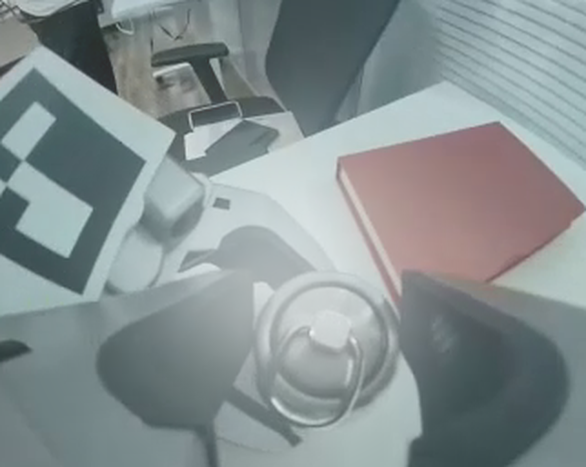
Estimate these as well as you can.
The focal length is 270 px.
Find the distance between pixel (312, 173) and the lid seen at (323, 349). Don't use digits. Twenty-five centimetres
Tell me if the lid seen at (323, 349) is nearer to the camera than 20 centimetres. Yes
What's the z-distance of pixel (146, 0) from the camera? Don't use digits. Sixty centimetres
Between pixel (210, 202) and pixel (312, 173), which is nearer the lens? Pixel (210, 202)
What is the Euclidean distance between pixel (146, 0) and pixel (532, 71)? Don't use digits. One hundred three centimetres
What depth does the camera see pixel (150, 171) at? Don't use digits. Ten centimetres
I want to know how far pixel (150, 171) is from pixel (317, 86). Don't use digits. Fifty-two centimetres
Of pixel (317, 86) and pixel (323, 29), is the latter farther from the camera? No
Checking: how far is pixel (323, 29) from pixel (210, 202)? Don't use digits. Fifty centimetres
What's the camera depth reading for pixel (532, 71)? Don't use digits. Twenty-nine centimetres
